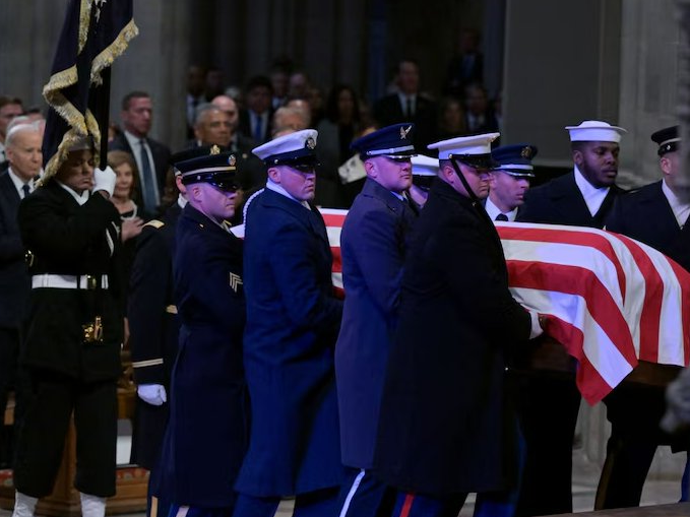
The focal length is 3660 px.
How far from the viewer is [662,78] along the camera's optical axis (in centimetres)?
2001

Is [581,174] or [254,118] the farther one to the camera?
[254,118]

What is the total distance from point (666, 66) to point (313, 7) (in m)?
21.5

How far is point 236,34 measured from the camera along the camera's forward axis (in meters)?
40.6

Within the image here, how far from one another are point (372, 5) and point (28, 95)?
1535 centimetres

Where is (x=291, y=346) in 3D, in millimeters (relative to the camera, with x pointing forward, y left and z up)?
(13334, 196, -322)

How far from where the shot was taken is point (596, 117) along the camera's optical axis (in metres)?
22.6

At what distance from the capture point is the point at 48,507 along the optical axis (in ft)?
57.4

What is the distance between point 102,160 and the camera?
1504 centimetres

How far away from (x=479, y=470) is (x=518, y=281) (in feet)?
4.31

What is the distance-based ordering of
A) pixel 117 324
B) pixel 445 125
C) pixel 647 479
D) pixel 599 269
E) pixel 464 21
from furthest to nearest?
1. pixel 464 21
2. pixel 445 125
3. pixel 647 479
4. pixel 117 324
5. pixel 599 269

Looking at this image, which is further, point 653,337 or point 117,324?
point 117,324

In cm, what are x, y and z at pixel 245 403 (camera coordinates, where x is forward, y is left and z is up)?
(1382, 38, -55)

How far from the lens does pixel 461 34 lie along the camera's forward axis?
119 feet

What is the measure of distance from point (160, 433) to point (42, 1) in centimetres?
1702

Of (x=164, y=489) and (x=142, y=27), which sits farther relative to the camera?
(x=142, y=27)

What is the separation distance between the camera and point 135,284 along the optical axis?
1514cm

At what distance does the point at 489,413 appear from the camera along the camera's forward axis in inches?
479

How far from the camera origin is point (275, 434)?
43.5 ft

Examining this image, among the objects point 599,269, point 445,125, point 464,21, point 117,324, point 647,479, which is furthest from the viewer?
point 464,21

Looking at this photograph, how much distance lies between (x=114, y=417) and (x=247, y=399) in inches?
68.2

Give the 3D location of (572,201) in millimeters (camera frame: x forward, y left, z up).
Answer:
(15746, -978, 244)

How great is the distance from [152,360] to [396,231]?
1.95 m
